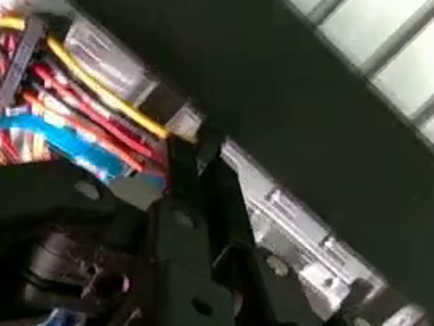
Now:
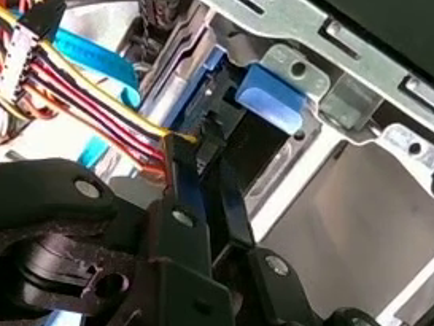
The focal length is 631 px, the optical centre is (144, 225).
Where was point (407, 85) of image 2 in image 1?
[325, 241]
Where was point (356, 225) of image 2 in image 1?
hidden
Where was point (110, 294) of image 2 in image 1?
on the gripper
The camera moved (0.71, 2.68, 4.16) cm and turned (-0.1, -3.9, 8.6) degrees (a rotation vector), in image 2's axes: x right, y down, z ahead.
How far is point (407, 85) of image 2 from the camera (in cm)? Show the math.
In image 1: (325, 241)
Lens distortion: small
Corrected for the turn = (325, 241) rotated by (0.1, 3.9, -8.6) degrees = (373, 209)
Parallax in y = 209 − 85 = 124 px
Pixels from centre = 209 − 225 = -16 px
Depth = (focal length × move down − pixels from centre × move ahead) ÷ parallax = (631 × 2.68 − (-16) × 4.16) ÷ 124 = (1691.08 − (-66.56)) ÷ 124 = 1757.64 ÷ 124 = 14.2 cm
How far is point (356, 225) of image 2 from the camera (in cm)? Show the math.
In image 1: hidden, so can't triangulate
Estimated depth ≈ 25.0 cm
